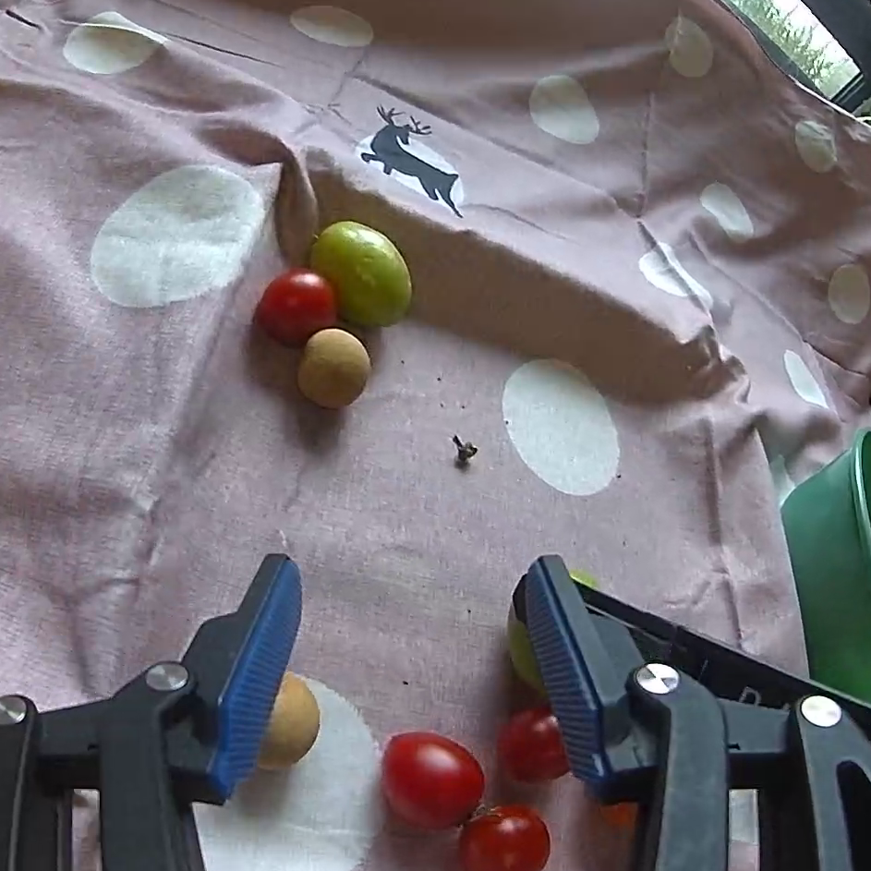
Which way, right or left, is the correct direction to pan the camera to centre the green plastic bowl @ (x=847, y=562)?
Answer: right
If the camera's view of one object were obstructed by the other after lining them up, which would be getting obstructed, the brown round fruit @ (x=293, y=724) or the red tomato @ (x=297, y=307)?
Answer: the red tomato
